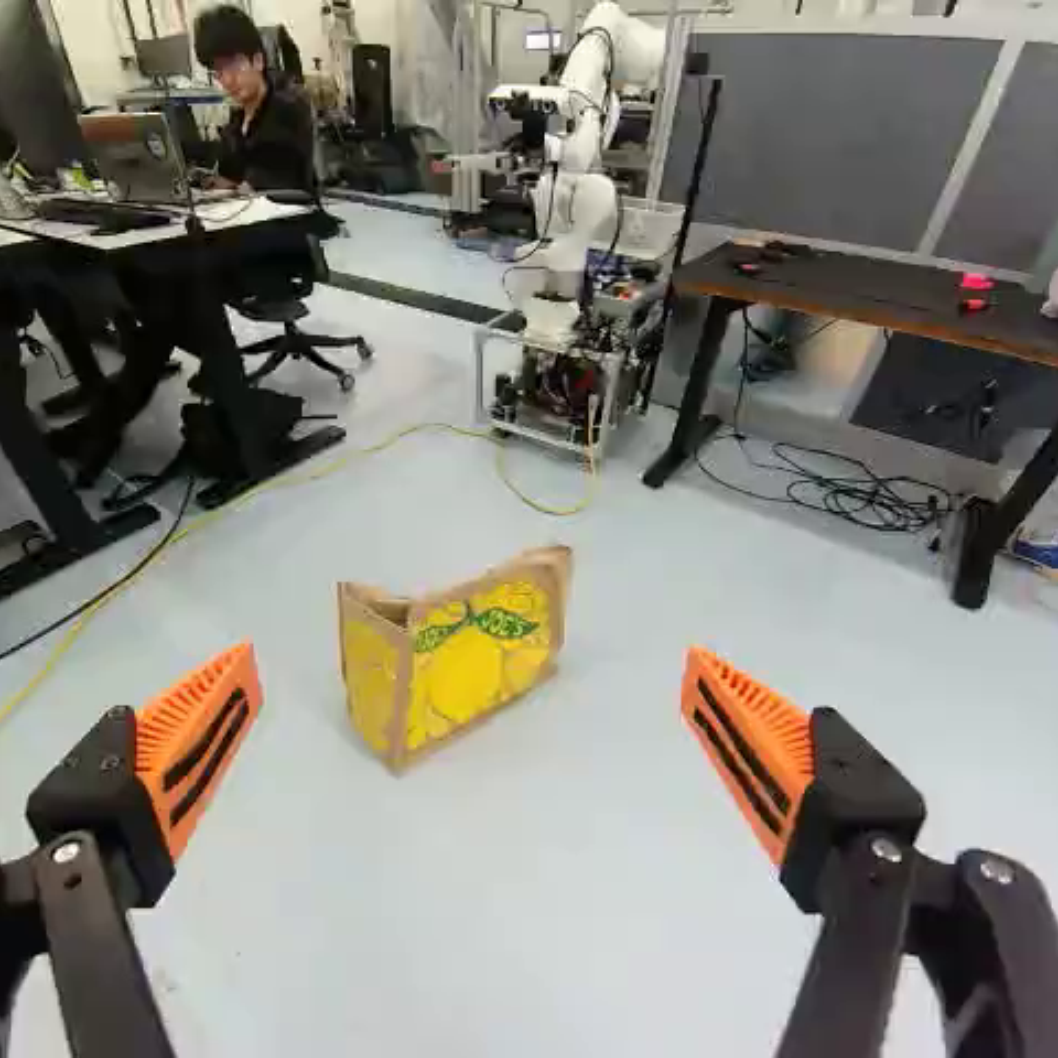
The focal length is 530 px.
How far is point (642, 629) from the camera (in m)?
1.282
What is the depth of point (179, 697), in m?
0.145
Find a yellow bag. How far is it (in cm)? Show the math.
Position in the image: (430, 662)
Edges: (344, 681), (561, 643)
Size in the image = sqrt((561 - 344)^2 + (681 - 643)^2) = 220 px
Real size ≈ 45.0 cm
Depth = focal length * real size / size in the image = 530 * 45.0 / 220 = 108.4 cm
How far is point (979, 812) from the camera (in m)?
0.957
